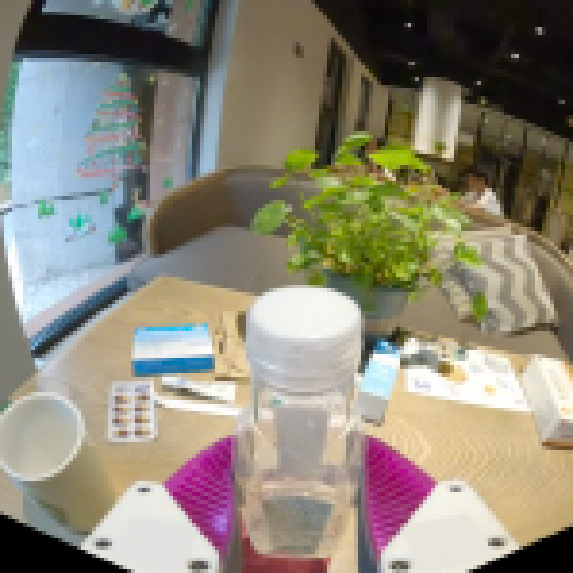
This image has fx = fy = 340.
From the camera's viewpoint, the farther of point [421, 140] and point [59, 140] is point [421, 140].
In camera coordinates, point [244, 259] has a depth of 119.1 cm.
Comparing how far point [494, 290] and point [424, 432] are from the camera, the nearer is point [424, 432].
Relative to the camera, point [224, 51] sits at a depth of 139.7 cm.
The direct distance between point [421, 140] and point [424, 432] works out to 500.7 cm.
Point [498, 155] lies at roughly 479.2 cm from the camera.
distance from point [244, 259] to point [224, 51] is roughly 115.0 cm
